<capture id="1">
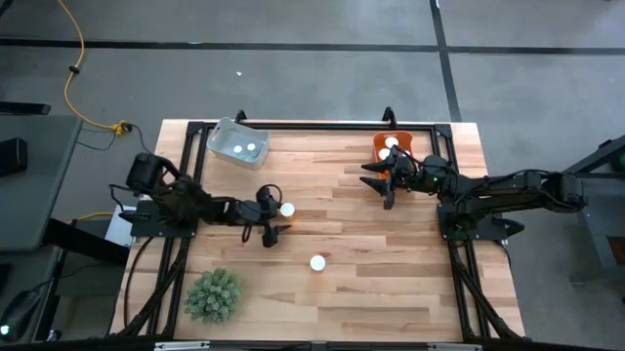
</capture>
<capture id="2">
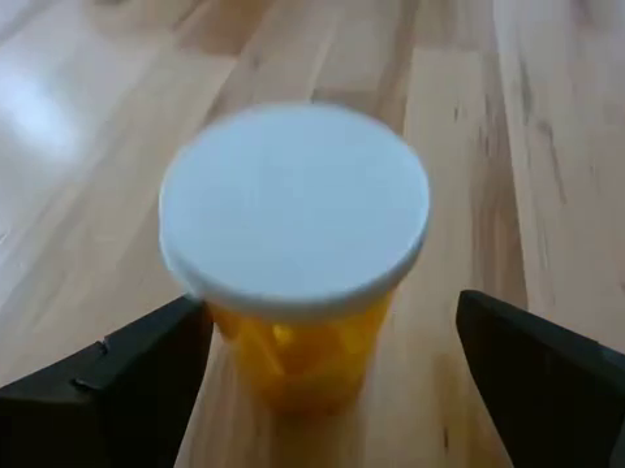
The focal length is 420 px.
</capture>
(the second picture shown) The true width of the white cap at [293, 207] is four centimetres.
